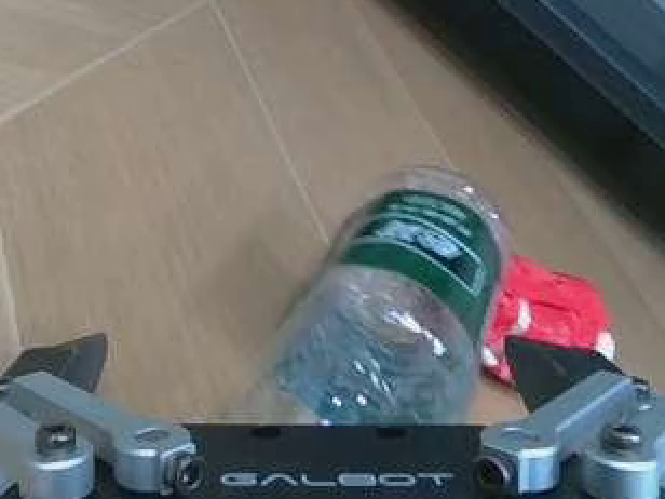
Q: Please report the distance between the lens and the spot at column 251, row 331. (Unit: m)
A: 0.27 m.
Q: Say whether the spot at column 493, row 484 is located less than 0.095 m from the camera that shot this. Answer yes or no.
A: No.
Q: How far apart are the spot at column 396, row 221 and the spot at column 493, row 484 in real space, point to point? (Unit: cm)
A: 13 cm.
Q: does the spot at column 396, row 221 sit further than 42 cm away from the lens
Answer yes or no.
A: No.
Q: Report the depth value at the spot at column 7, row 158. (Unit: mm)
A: 244 mm.
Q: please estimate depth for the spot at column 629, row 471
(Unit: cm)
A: 13 cm.
